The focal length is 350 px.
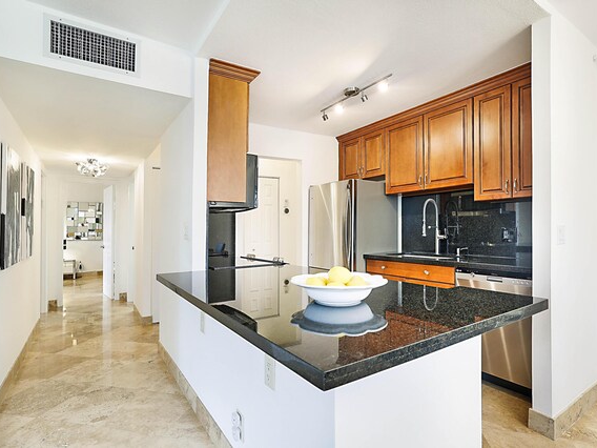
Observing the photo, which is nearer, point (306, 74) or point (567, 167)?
point (567, 167)

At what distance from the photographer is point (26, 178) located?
3.19m

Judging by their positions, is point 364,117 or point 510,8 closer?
point 510,8

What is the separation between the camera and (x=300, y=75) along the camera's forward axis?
8.69ft

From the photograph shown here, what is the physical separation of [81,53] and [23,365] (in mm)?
2682

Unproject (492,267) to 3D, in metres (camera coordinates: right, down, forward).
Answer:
(1.40, 0.31, 2.52)

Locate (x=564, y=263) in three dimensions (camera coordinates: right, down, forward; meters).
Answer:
(1.55, 0.23, 2.02)

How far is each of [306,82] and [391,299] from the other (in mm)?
2071

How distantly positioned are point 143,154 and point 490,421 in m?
4.16

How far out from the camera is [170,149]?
3.01 m

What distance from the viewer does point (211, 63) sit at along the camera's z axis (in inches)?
94.4

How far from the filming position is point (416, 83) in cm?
284

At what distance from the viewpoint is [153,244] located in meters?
3.68

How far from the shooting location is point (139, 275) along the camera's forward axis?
478cm

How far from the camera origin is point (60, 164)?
468cm

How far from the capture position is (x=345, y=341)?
0.81 m

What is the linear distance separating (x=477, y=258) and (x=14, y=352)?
13.0ft

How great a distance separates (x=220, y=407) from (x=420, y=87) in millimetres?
2774

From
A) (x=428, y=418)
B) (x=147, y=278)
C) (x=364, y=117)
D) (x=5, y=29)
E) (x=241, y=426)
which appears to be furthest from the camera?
(x=147, y=278)

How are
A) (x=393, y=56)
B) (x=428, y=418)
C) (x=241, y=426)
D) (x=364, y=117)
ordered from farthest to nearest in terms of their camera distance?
(x=364, y=117) → (x=393, y=56) → (x=241, y=426) → (x=428, y=418)

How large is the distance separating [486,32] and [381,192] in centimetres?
191

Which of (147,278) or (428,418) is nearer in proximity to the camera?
(428,418)

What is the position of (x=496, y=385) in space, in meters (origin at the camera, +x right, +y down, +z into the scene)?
(1.48, 1.21, 2.61)
